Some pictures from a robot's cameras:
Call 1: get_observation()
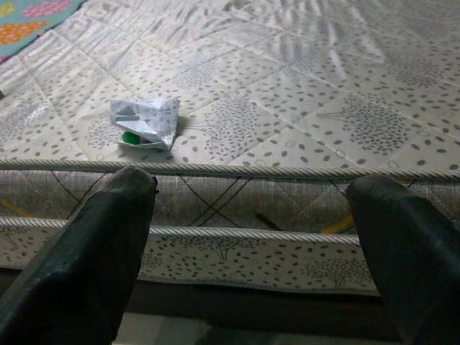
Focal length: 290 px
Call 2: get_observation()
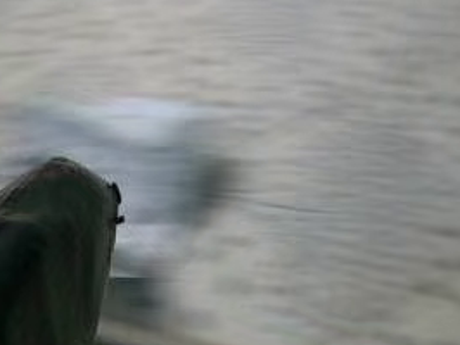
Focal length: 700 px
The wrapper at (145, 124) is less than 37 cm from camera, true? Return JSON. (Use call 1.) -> {"estimate": true}
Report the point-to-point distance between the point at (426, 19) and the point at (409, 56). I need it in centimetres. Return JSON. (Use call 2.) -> {"estimate_cm": 3.1}
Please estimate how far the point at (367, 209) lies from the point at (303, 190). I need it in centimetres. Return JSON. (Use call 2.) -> {"estimate_cm": 2.7}
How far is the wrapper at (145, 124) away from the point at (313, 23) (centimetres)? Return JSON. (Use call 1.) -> {"estimate_cm": 39.7}
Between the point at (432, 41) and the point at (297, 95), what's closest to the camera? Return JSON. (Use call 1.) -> {"estimate": "point at (297, 95)"}
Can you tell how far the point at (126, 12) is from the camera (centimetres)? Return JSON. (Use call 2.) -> {"estimate_cm": 38.0}
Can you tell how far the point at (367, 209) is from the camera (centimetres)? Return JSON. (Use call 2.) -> {"estimate_cm": 26.3}
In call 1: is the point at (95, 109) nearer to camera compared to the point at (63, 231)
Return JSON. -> {"estimate": false}
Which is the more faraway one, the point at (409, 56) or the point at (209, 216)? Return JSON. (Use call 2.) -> {"estimate": "point at (409, 56)"}
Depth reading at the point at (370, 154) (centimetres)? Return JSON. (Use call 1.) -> {"estimate_cm": 28.3}
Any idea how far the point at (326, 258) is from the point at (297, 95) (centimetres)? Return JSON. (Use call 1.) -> {"estimate_cm": 19.7}
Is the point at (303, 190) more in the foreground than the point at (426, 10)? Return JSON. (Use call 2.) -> {"estimate": true}
